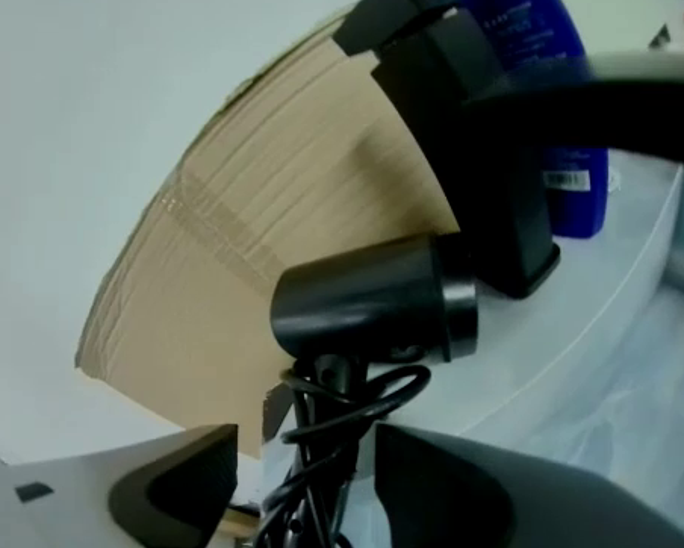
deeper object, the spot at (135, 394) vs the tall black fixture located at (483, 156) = The spot at (135, 394).
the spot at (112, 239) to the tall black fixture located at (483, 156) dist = 27.6 cm.
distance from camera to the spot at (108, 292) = 16.0 cm.
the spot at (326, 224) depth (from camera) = 18.0 cm.
